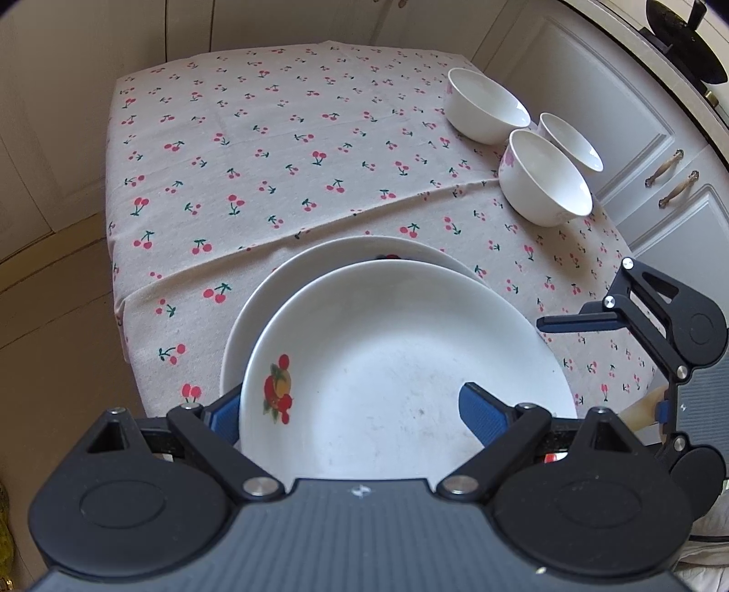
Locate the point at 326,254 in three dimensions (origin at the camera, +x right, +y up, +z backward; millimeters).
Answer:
(-18, 28, -180)

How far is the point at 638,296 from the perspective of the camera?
148mm

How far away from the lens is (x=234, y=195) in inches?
8.76

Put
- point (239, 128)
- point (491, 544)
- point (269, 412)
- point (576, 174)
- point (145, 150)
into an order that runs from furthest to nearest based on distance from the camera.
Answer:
point (576, 174) → point (239, 128) → point (145, 150) → point (269, 412) → point (491, 544)

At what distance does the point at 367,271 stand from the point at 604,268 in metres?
0.323

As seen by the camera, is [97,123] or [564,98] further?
[564,98]

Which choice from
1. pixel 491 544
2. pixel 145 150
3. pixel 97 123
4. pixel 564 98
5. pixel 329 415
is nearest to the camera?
pixel 491 544

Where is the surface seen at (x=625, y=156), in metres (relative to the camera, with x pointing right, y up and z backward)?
(0.617, 0.349, -0.555)

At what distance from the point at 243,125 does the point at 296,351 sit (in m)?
0.220

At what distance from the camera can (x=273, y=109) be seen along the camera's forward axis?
0.269 meters

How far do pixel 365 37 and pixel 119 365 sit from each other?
918 millimetres

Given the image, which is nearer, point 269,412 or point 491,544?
point 491,544

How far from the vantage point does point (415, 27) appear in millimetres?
594

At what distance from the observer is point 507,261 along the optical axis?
270 mm

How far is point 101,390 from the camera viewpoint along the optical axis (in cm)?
57.3

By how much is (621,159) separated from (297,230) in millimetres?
797

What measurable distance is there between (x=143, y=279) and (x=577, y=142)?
1.693 feet

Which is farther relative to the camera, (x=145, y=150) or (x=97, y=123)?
(x=97, y=123)

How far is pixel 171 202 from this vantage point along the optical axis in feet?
0.678

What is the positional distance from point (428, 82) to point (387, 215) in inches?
10.66

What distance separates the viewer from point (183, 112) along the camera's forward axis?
0.240m

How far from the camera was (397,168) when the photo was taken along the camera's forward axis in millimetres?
279

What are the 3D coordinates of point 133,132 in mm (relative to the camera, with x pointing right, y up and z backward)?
(-200, 153, -220)
